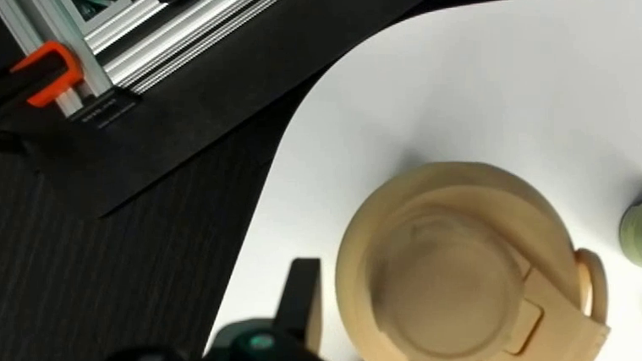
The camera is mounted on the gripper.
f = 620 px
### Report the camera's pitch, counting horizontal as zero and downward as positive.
83 deg

